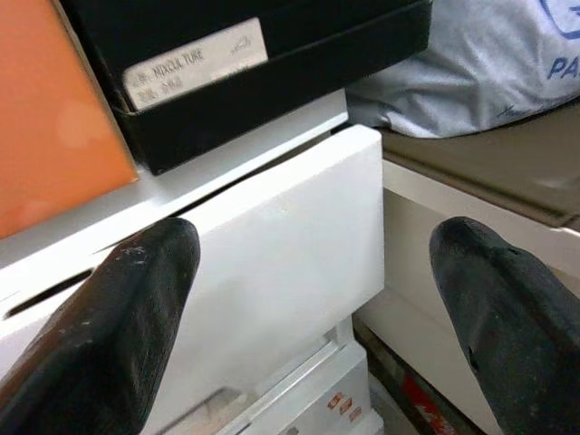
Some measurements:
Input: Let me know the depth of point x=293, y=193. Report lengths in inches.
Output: Around 8.6 inches
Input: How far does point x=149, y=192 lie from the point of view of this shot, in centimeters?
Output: Around 19.0 centimeters
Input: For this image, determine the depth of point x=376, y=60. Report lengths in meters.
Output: Around 0.234 meters
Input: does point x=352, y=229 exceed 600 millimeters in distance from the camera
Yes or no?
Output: No
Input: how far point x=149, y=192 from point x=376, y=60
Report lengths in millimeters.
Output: Around 160 millimeters
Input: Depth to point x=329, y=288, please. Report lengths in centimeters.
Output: Around 28.3 centimeters
